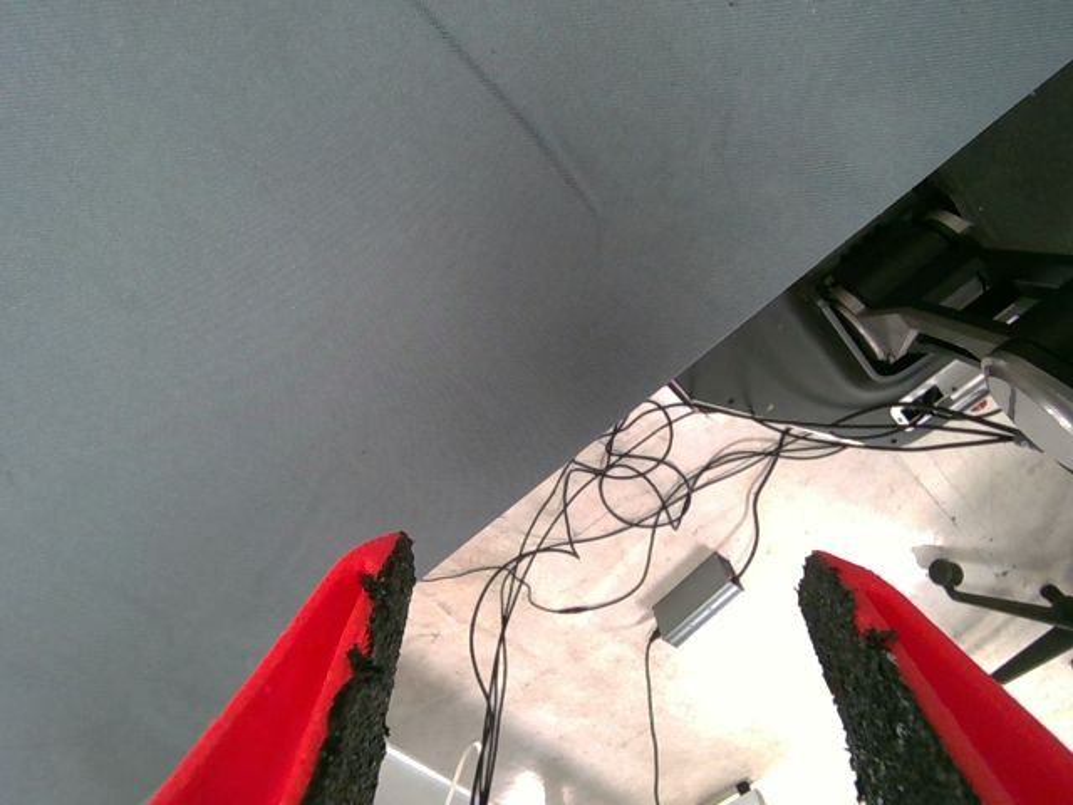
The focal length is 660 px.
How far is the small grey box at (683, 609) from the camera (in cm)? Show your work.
Real span ≈ 23.4 cm
Edge pixels: (655, 635), (731, 567)
Span in the image = √((731 - 655)² + (635 - 567)²) = 102 px
Distance = focal length · real span / span in the image = 660 · 23.4 / 102 = 151.4 cm
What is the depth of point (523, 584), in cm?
144.0
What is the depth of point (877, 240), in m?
0.837
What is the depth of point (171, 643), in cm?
28.7
